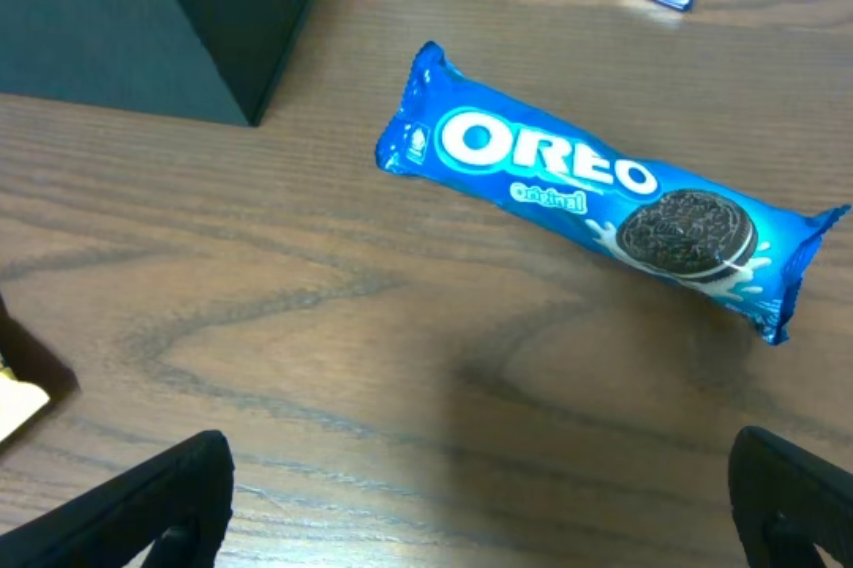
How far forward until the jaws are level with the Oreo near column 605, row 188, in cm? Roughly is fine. 12 cm in the pointing direction.
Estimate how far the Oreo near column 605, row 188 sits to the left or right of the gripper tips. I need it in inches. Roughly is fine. 2 in to the right, approximately.
